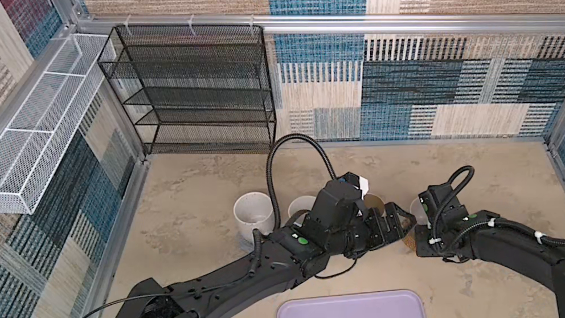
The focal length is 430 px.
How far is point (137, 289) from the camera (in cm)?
47.6
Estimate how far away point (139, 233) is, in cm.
105.5
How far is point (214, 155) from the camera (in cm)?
121.1
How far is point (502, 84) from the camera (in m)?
1.13
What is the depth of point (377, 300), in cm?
93.9
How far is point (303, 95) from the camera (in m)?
1.15
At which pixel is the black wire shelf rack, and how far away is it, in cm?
(183, 89), 111.5 cm
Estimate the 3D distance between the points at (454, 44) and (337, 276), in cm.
64.2
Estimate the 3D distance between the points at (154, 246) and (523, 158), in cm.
99.1
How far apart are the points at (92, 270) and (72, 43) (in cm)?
51.3
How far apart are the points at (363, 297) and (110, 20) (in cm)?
81.8
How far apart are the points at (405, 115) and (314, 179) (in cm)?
31.5
